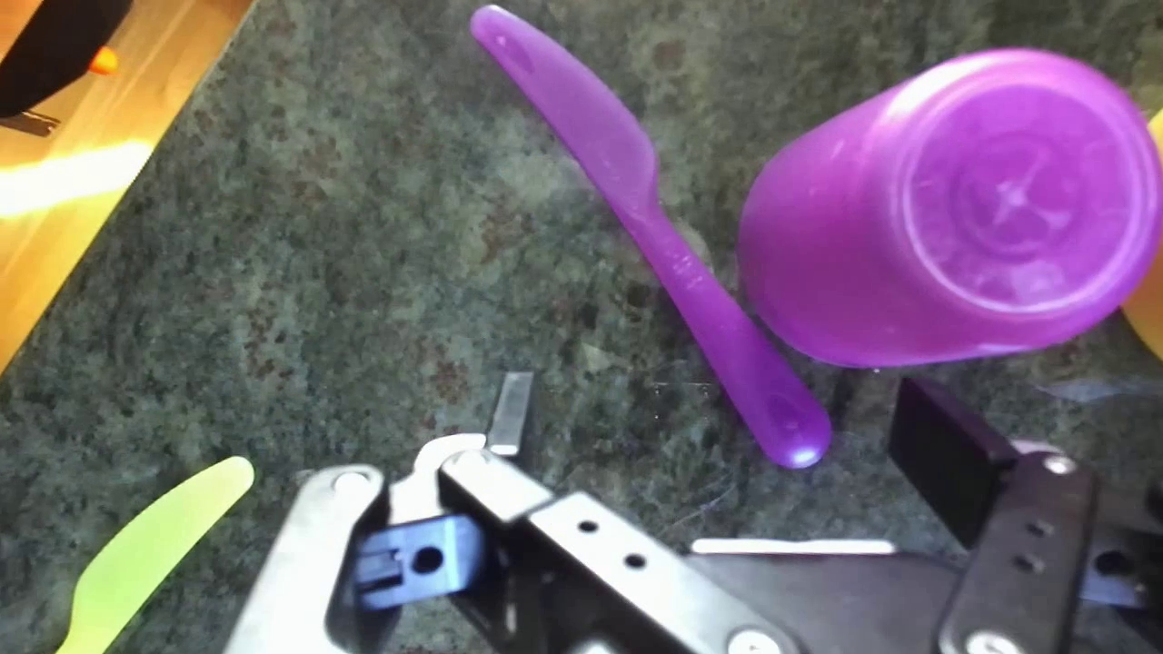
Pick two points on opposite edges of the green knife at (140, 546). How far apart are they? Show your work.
Actual size ≈ 2.2 cm
Opposite edges: (121, 530), (169, 572)
Apparent size = sqrt((169 - 121)^2 + (572 - 530)^2) = 64 px
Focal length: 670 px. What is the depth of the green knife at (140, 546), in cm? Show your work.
Distance from the camera = focal length * actual size / apparent size = 670 * 2.2 / 64 = 23.0 cm
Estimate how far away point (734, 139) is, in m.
0.208
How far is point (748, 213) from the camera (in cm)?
20.0
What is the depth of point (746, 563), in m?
0.093
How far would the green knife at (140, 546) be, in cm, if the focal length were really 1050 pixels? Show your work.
Distance from the camera = focal length * actual size / apparent size = 1050 * 2.2 / 64 = 36.1 cm
